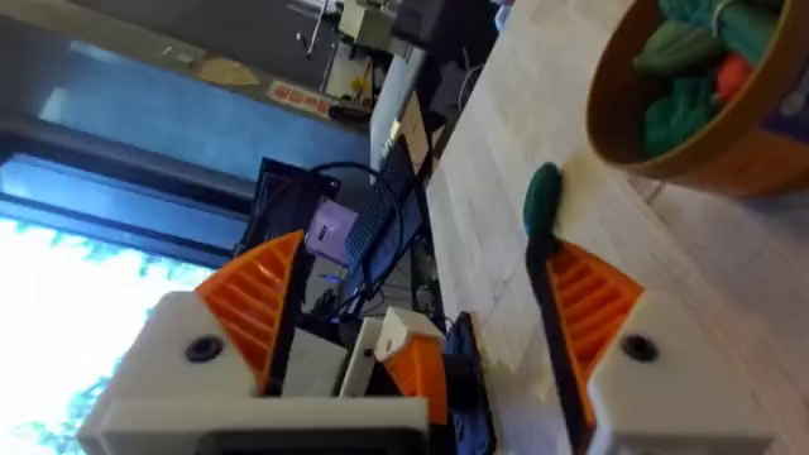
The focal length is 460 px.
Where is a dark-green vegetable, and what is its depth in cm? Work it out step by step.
Location: (544, 200)
Edge pixels: (525, 197), (558, 204)
Apparent size = sqrt((558 - 525)^2 + (204 - 197)^2) = 34 px
Physical size ≈ 3.7 cm
Depth = focal length * physical size / apparent size = 460 * 3.7 / 34 = 50.1 cm
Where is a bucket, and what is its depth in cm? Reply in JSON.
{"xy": [746, 139], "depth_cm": 22.9}
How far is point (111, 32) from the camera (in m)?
3.06
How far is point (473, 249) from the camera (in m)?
0.70
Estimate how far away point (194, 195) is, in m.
3.41
